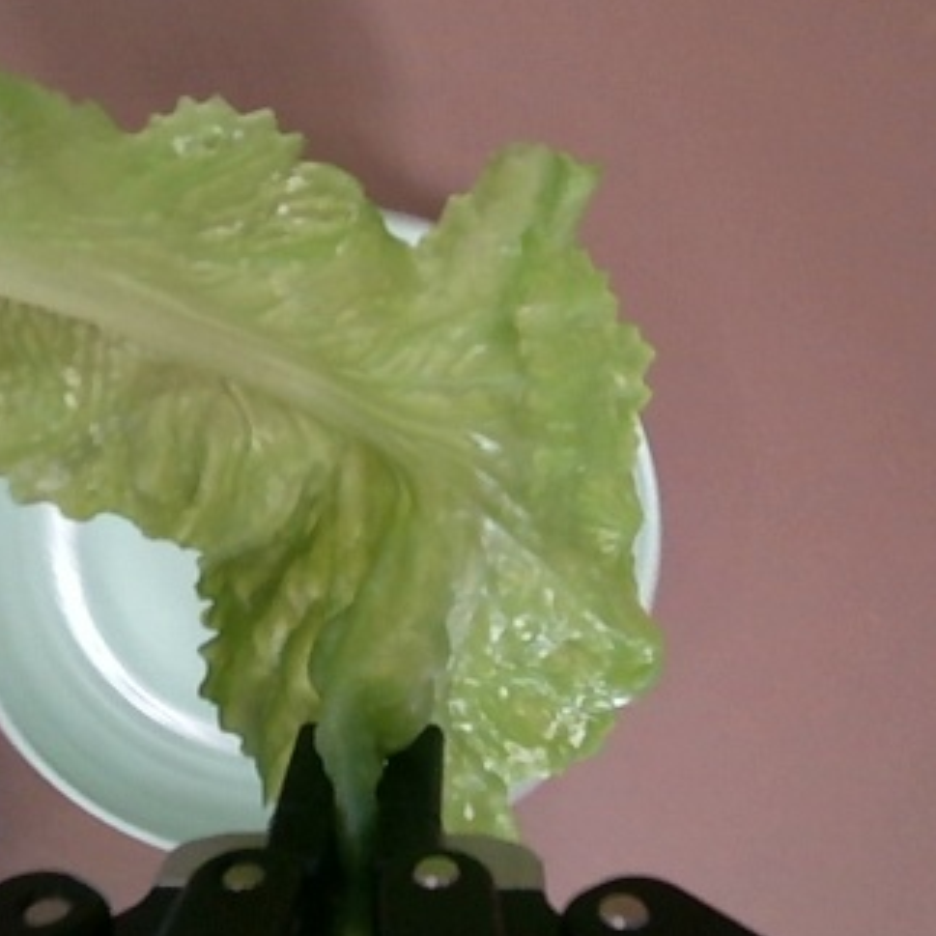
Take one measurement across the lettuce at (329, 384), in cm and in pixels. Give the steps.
Real size: about 13.2 cm
Endpoints: (8, 76), (644, 686)
Apparent size = sqrt((644 - 8)^2 + (686 - 76)^2) = 881 px
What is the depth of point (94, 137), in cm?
15.3
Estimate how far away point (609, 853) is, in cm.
39.1
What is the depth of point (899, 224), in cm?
34.8
